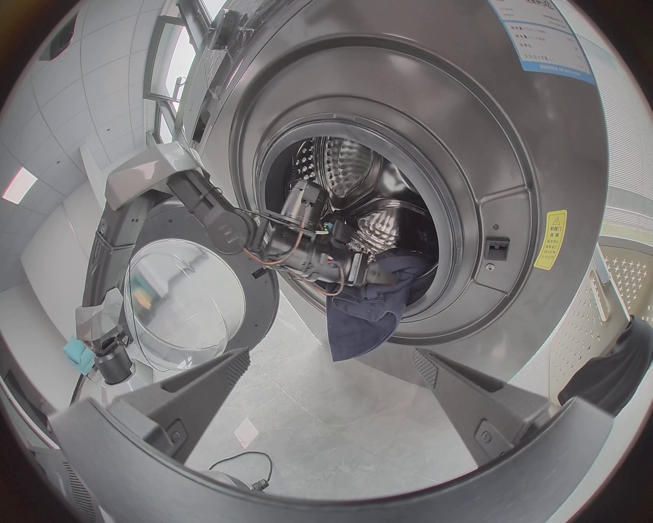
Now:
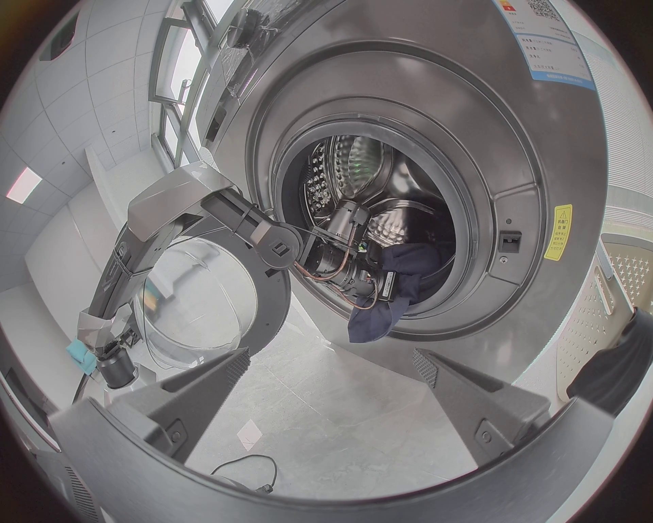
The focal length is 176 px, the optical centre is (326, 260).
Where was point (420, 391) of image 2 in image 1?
[410, 392]
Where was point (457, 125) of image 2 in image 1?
[439, 123]
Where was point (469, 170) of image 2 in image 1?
[452, 172]
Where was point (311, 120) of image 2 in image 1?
[290, 121]
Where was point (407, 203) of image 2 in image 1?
[398, 203]
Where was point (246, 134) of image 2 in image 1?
[230, 135]
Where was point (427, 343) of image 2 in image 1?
[414, 346]
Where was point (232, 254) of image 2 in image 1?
[219, 257]
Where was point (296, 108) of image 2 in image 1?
[275, 109]
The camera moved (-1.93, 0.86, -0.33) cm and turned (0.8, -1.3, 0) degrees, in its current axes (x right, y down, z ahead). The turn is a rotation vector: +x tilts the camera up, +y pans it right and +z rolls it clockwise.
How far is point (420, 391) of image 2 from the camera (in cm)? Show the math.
Same point in image 1: (410, 392)
Lens distortion: too large to triangulate
Depth by eye ~ 38.8 cm
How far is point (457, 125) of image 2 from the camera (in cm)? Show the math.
Same point in image 1: (439, 123)
Lens distortion: too large to triangulate
Depth by eye ~ 9.8 cm
